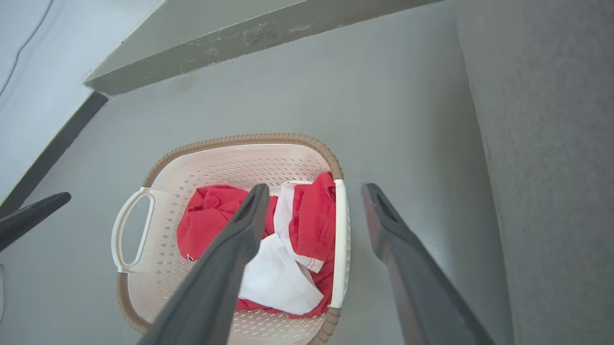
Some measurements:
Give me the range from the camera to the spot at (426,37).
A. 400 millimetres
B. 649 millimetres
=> A
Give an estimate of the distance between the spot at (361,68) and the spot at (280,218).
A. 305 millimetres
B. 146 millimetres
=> A
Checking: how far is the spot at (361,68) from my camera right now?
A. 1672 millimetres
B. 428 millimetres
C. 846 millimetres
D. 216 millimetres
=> B
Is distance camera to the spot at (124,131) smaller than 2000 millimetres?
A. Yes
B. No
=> A
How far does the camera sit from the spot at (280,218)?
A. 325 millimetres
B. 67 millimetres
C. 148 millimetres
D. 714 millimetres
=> A
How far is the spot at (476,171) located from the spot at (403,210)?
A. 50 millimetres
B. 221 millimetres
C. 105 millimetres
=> C
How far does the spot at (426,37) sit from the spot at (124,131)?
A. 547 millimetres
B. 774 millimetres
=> B
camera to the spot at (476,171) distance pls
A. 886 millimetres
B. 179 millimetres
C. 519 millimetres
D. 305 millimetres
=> D
